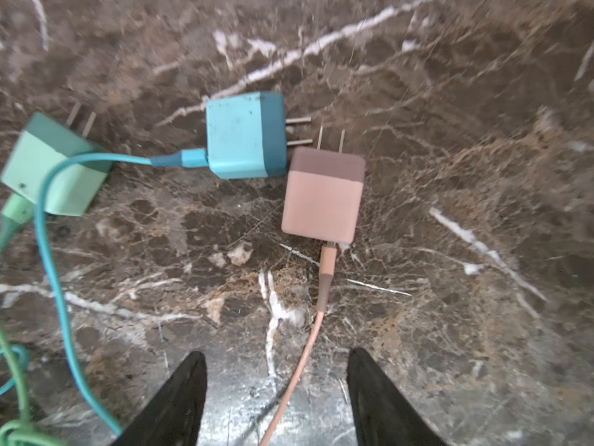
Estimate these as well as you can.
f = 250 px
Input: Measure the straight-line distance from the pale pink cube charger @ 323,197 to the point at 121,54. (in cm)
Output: about 16.7 centimetres
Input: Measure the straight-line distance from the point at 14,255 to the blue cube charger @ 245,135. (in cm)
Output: about 17.4 centimetres
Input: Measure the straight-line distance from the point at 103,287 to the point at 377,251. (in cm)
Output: about 17.8 centimetres
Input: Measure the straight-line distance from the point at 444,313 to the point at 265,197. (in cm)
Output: about 12.9 centimetres
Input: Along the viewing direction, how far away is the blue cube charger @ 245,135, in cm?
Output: about 13.6 centimetres
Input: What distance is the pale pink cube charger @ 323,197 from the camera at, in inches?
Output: about 5.4 inches
